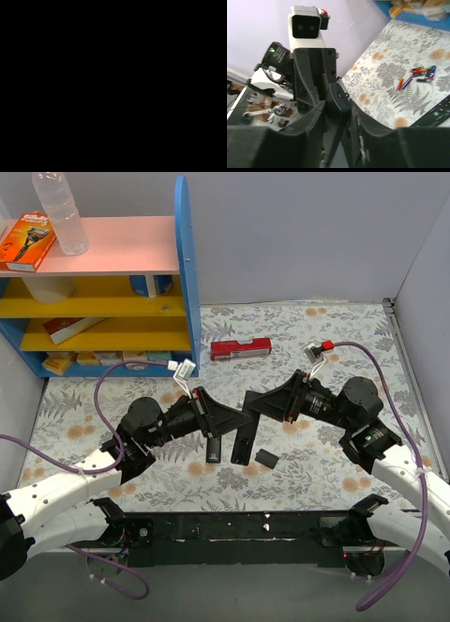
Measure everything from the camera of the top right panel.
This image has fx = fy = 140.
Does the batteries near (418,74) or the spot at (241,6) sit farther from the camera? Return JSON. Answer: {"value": "spot at (241,6)"}
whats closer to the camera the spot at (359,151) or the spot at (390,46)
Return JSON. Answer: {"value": "spot at (359,151)"}
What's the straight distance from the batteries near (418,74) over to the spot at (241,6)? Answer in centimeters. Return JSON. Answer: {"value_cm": 73.5}
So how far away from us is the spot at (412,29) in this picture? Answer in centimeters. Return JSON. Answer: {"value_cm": 54.6}
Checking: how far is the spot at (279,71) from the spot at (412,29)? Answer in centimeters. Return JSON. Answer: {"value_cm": 53.6}
